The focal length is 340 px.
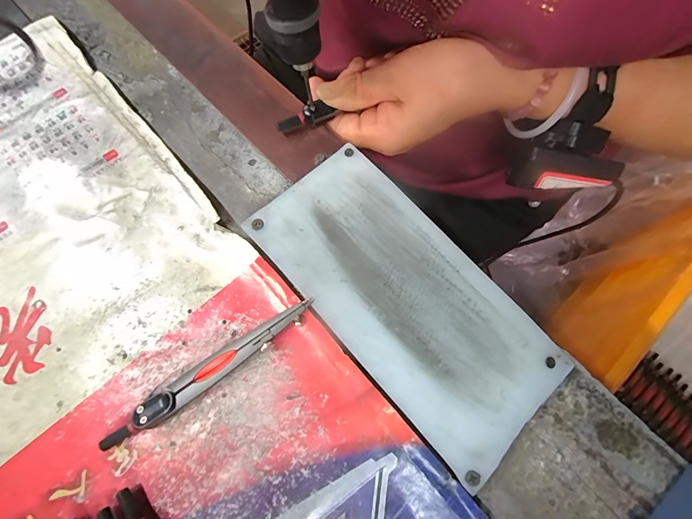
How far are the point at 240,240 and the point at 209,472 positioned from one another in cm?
13.1

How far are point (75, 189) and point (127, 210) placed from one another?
0.130 ft

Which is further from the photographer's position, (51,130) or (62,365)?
(51,130)

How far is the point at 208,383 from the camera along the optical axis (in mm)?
190

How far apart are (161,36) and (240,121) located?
106 mm

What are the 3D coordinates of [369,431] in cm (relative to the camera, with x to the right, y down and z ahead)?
(1.3, 9.5, 19.0)

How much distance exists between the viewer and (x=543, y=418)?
0.196 metres

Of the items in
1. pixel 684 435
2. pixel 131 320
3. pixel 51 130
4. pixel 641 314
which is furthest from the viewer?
pixel 684 435

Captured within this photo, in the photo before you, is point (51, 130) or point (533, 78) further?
point (51, 130)

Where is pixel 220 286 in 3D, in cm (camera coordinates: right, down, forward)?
(-7.8, 1.7, 21.4)

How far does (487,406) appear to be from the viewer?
0.190 m

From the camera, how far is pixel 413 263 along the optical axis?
21.3 cm

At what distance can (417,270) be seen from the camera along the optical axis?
212 millimetres

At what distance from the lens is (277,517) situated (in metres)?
0.179

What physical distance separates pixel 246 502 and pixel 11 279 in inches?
7.82

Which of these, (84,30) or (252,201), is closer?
(252,201)

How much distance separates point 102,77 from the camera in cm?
25.9

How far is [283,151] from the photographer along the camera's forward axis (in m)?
0.245

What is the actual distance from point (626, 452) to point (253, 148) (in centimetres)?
29.6

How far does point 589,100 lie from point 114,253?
31.8cm

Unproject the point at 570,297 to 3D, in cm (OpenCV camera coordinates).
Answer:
(39.0, 6.7, 59.7)

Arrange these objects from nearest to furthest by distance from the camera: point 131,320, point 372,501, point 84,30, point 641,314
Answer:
point 372,501 → point 131,320 → point 84,30 → point 641,314

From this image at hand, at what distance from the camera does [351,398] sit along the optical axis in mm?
194
